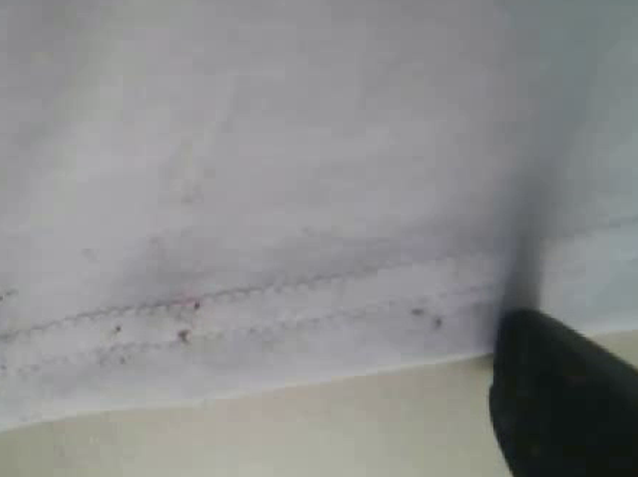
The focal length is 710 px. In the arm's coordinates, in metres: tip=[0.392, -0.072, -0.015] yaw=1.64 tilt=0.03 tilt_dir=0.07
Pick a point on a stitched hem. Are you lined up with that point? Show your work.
Stitched hem: at (217, 314)
Spot straight below the gripper: (210, 330)
Gap right in the image ≈ 0.001 m
Gap up in the image ≈ 0.002 m
Image right, in the arm's axes = (cos(yaw), sin(yaw)) = (cos(1.64), sin(1.64)) = (-0.069, 0.998)
Image up, in the arm's axes = (-sin(yaw), cos(yaw)) = (-0.998, -0.069)
Move = gap right × image right + gap up × image up = 0.001 × (-0.069, 0.998) + 0.002 × (-0.998, -0.069) = (-0.002, 0.001) m
Target = tip + move = (0.392, -0.072) + (-0.002, 0.001) = (0.390, -0.071) m
Distance to move = √((-0.002)² + 0.001²) = 0.002 m
Lined up (within 0.02 m)? 0.002 < 0.02, so yes
